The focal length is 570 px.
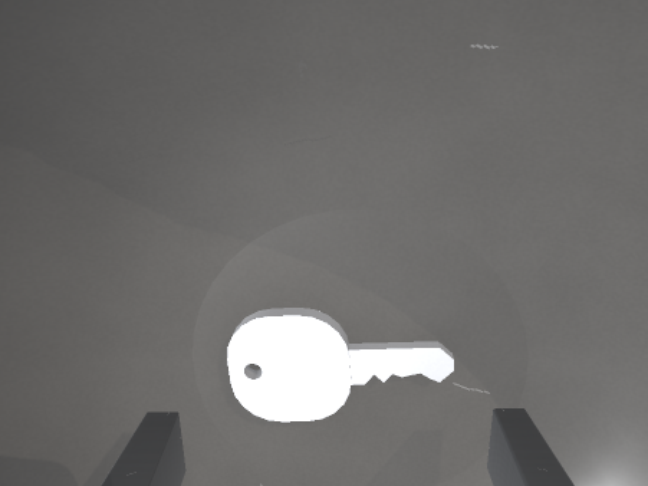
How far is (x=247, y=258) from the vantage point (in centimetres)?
11.8

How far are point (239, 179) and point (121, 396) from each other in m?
0.058

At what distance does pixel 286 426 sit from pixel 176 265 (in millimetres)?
46

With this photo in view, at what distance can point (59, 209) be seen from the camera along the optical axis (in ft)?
0.335

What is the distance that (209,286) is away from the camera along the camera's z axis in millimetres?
121

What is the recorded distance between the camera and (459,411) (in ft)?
0.416

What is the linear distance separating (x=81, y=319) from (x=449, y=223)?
77mm

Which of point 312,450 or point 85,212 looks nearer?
point 85,212

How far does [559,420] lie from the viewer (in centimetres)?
12.4

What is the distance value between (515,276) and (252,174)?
0.057 meters

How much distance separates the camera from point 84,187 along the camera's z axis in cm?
10.1

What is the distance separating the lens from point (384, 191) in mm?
110

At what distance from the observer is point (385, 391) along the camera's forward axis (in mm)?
126

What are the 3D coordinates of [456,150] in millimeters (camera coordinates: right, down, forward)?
(24, -17, 103)

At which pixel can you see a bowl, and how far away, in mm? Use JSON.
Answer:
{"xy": [354, 204], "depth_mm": 112}

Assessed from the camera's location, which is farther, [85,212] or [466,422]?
[466,422]

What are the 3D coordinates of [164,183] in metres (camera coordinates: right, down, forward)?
(-0.030, -0.011, 0.107)

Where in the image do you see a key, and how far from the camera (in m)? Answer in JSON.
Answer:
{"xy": [315, 364], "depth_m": 0.121}
